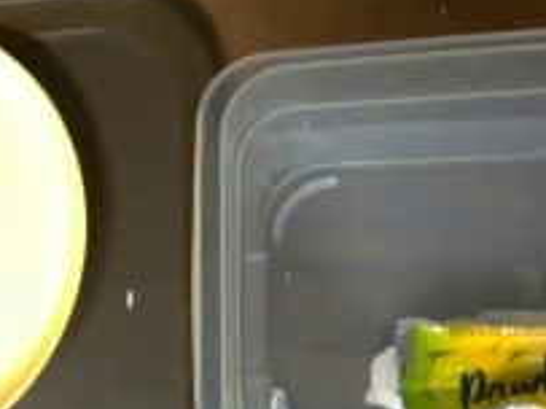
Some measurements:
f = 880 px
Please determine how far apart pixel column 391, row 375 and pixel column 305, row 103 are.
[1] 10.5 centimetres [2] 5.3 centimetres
1
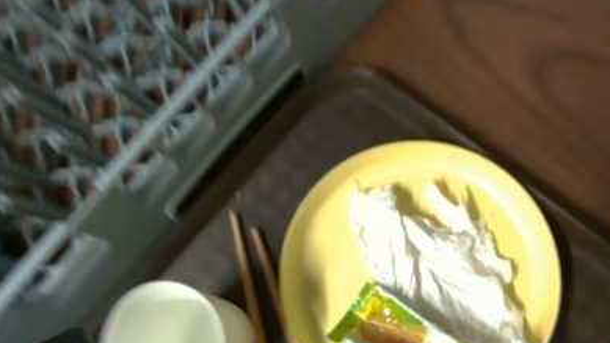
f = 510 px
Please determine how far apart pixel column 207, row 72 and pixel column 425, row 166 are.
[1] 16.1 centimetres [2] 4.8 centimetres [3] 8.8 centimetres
1
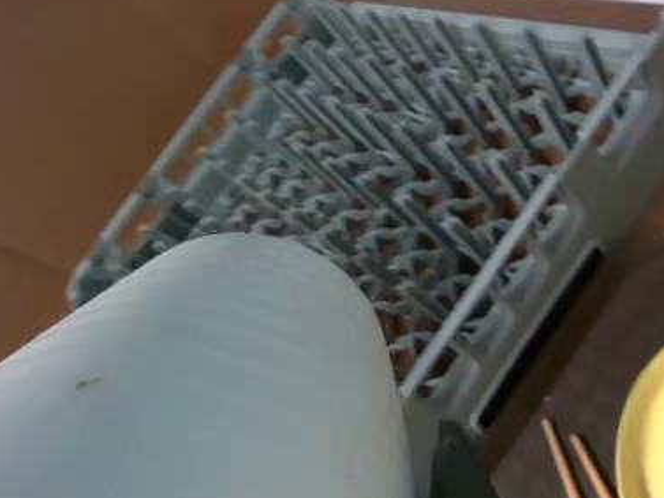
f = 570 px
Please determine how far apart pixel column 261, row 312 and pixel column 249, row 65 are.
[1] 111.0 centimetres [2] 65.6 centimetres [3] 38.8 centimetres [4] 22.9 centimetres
2
